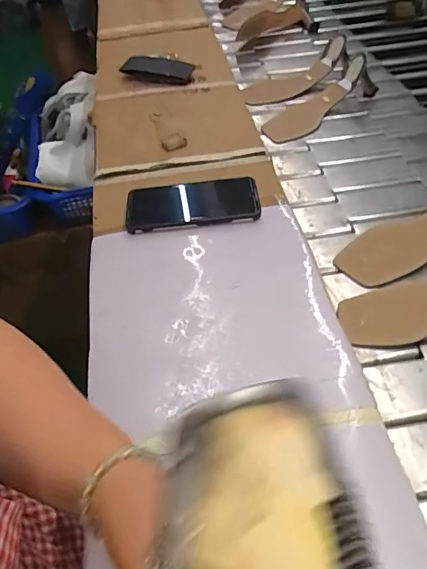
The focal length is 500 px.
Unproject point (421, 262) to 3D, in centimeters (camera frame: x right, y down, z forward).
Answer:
(23.9, -2.7, 57.5)

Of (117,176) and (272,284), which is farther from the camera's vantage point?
(117,176)

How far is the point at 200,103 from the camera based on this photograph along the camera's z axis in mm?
798

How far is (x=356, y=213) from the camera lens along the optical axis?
0.662 metres

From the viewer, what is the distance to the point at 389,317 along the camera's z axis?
21.29 inches

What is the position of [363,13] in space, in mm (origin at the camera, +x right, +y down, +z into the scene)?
(335, -608, 1066)

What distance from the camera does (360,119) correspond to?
2.674ft

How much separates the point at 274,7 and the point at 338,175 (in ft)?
2.017

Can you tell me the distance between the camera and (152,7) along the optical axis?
1.101 m

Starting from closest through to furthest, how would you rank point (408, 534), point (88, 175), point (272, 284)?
point (408, 534) → point (272, 284) → point (88, 175)

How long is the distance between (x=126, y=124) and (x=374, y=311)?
0.481 metres

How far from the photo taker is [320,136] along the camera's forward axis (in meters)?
0.780

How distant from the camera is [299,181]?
0.707 m

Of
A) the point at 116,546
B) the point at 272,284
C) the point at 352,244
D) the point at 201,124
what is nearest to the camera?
the point at 116,546

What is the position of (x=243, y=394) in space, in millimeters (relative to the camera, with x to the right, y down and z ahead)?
(12, 45, 210)

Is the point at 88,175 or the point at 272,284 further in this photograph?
the point at 88,175

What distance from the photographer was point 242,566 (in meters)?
0.183

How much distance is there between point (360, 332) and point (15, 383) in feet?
1.147

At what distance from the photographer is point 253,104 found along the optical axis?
85.6cm

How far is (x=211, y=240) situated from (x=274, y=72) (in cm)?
51.7

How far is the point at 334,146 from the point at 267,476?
2.175 ft

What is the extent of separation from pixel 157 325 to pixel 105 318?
0.187 feet

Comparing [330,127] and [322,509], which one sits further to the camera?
[330,127]
